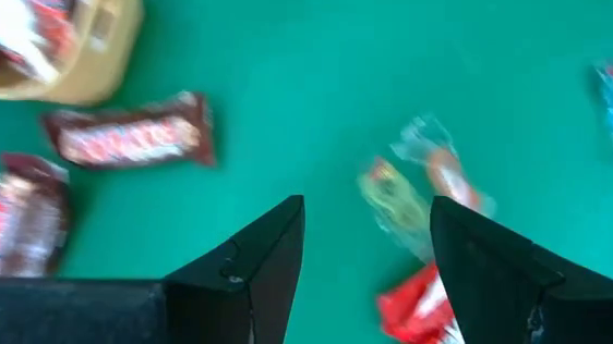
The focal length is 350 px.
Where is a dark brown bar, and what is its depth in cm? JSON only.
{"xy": [131, 138], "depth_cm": 20.0}
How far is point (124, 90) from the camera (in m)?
0.221
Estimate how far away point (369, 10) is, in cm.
23.4
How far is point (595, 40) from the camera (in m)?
0.239
